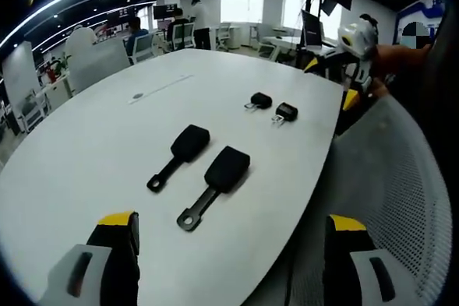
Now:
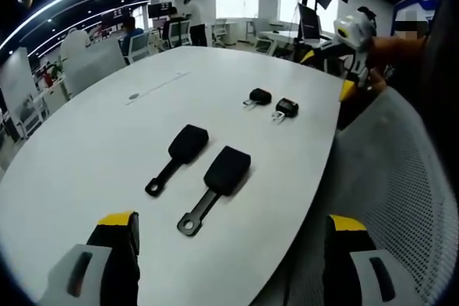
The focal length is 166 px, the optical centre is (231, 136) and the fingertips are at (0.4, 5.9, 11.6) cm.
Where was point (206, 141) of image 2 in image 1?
[208, 141]
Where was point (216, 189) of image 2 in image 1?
[215, 187]
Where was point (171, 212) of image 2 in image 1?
[171, 208]
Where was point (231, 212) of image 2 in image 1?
[229, 210]
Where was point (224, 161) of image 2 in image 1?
[224, 160]
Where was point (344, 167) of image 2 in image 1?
[341, 170]
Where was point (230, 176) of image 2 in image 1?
[230, 175]
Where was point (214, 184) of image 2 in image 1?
[214, 182]
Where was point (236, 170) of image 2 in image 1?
[235, 170]
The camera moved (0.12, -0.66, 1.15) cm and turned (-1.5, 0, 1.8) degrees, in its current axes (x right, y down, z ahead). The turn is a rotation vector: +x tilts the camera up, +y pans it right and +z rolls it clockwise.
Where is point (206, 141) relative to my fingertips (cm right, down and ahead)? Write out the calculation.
Match in image 1: (208, 141)
Lens distortion: small
Corrected for the turn = (208, 141) rotated by (1.5, 0, -1.8) degrees = (208, 137)
Disparity in y = 137 - 141 = -4 px, too small to triangulate
Depth by eye ≈ 32.0 cm
Right of the camera = (x - centre x) · depth / focal length = (206 - 231) · 32.0 / 166 = -4.8 cm
Down from the camera = (y - centre y) · depth / focal length = (141 - 136) · 32.0 / 166 = 1.0 cm
From the fingertips = (right, down, depth) - fingertips = (-4.8, 1.0, 32.0) - (0.4, 5.9, 11.6) = (-5.2, -4.9, 20.4) cm
Would the fingertips close on that exact spot? no
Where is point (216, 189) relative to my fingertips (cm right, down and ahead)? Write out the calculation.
Match in image 1: (215, 187)
Lens distortion: small
Corrected for the turn = (215, 187) rotated by (1.5, 0, -1.8) degrees = (217, 183)
Disparity in y = 183 - 189 = -6 px, too small to triangulate
Depth by eye ≈ 23.6 cm
Right of the camera ≈ -2.2 cm
Down from the camera ≈ 7.8 cm
From the fingertips = (right, down, depth) - fingertips = (-2.2, 7.8, 23.6) - (0.4, 5.9, 11.6) = (-2.6, 1.9, 12.0) cm
Would the fingertips close on that exact spot? no
